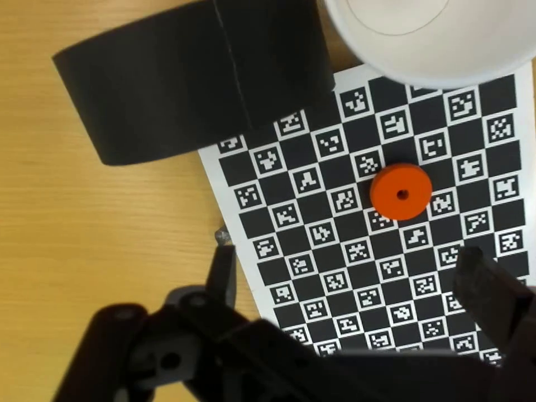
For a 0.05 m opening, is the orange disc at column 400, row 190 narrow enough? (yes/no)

yes

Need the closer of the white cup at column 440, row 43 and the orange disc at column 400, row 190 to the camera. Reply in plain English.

Pretty sure it's the white cup.

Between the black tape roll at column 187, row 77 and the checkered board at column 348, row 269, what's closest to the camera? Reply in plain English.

It looks like the black tape roll is nearer.

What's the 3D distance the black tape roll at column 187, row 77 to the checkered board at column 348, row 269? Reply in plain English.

About 0.191 m apart.

